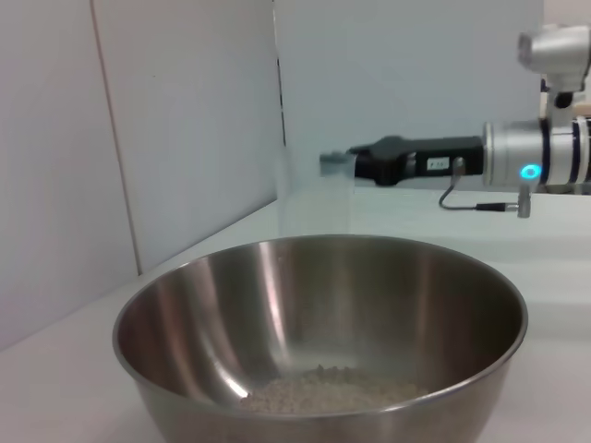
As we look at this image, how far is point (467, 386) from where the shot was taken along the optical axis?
0.220 metres

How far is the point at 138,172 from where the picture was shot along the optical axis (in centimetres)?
60.9

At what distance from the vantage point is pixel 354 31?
83.4 cm

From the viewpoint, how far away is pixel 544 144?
16.59 inches

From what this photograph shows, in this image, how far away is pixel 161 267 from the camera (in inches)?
25.38

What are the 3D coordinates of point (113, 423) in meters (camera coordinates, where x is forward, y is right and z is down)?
(0.370, -0.115, 0.130)

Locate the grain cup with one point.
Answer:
[317,194]

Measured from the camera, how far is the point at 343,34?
2.757ft

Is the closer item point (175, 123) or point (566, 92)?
point (566, 92)

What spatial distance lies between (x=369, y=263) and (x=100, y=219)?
0.297 metres

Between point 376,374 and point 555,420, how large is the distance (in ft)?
0.367

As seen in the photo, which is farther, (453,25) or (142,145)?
(453,25)

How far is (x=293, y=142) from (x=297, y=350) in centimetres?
56.5

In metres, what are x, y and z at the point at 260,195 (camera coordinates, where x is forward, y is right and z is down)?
(0.859, -0.044, -0.044)

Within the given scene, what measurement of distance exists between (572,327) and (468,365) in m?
0.155

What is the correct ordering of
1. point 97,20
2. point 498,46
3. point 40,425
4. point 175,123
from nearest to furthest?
point 40,425 < point 97,20 < point 175,123 < point 498,46

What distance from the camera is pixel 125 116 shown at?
582mm

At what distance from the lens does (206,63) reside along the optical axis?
70.2cm
